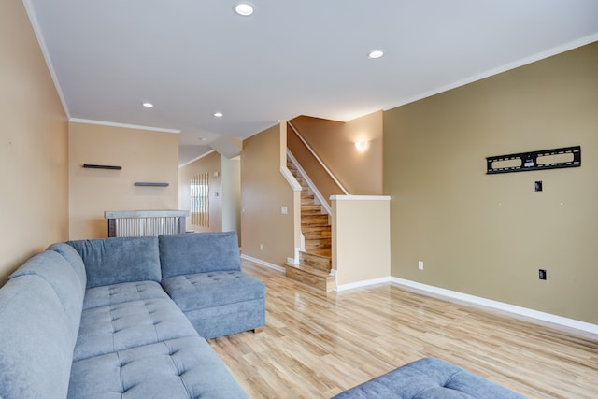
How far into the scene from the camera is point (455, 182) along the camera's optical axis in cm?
394

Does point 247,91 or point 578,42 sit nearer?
point 578,42

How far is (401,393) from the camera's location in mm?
1219

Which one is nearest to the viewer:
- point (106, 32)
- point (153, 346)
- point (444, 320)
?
point (153, 346)

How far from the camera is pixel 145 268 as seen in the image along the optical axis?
9.57 feet

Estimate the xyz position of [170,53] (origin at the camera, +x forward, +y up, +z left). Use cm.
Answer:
(303, 141, 125)

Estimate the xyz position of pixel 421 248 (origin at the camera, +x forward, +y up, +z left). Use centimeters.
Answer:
(433, -67, -170)

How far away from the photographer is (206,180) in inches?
372

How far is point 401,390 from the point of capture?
1240 mm

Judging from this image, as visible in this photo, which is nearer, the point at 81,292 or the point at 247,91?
the point at 81,292

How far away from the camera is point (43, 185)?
2982 millimetres

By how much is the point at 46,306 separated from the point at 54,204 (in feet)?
9.97

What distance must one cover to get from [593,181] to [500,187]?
0.78m

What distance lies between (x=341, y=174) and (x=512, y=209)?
113 inches

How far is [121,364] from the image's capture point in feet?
4.76

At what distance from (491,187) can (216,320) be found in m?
3.27

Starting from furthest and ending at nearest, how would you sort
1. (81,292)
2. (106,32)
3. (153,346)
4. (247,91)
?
(247,91)
(106,32)
(81,292)
(153,346)

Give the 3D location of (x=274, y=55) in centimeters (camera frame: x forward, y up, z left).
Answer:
(308, 142, 24)

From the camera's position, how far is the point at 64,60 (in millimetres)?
3143

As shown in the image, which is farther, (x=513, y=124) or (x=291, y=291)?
(x=291, y=291)

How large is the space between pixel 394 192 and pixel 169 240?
127 inches

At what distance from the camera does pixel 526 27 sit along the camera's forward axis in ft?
8.73

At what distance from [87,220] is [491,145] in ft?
20.3
